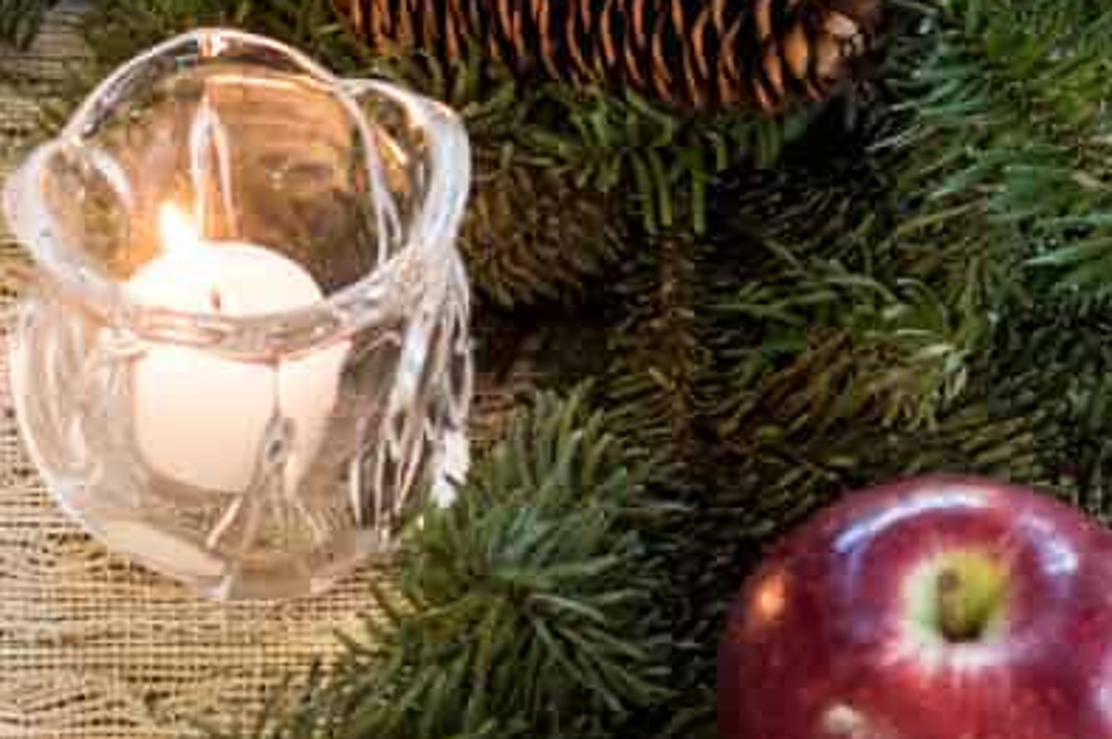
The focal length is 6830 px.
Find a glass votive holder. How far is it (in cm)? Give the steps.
Pixel: (244, 314)
Edge pixels: (235, 38), (255, 602)
Apparent size = sqrt((255 - 235)^2 + (602 - 38)^2) = 564 px
Real size: about 9.4 cm
Depth = focal length * real size / apparent size = 6830 * 9.4 / 564 = 113.8 cm
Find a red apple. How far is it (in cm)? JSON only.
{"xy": [952, 720], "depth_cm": 104.0}
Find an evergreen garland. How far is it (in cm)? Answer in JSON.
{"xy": [706, 255], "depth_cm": 115.1}
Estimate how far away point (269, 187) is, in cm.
113.9
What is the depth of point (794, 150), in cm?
115.2
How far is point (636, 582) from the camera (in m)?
1.10
